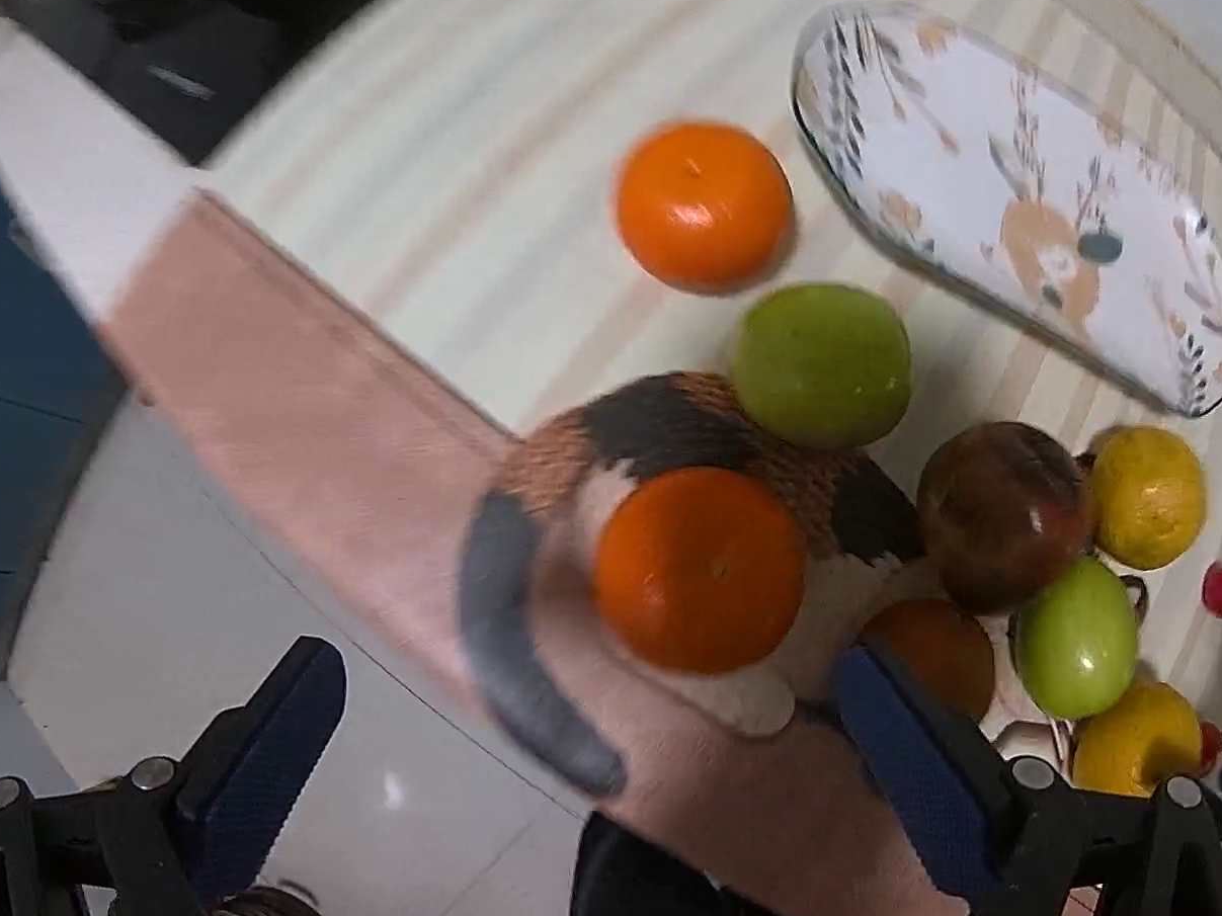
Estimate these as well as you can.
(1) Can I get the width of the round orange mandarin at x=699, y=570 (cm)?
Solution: 6.3
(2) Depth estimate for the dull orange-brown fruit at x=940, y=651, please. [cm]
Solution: 16.2
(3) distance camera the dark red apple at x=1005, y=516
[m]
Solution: 0.157
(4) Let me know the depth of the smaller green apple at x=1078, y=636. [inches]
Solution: 6.3
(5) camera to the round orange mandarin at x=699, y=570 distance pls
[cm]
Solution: 16.7
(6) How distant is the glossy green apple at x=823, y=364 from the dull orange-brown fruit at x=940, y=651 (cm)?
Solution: 9.5
